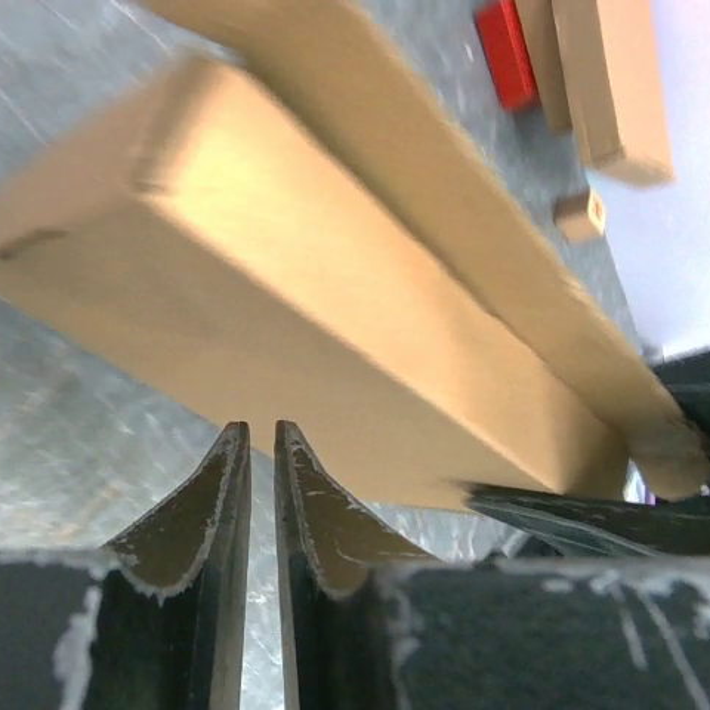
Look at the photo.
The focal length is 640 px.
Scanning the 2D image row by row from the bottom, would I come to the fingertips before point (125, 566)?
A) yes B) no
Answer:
B
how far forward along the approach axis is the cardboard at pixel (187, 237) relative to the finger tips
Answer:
0.009 m
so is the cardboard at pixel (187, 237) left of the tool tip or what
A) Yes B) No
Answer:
A
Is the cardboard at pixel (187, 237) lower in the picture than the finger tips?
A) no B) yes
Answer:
A
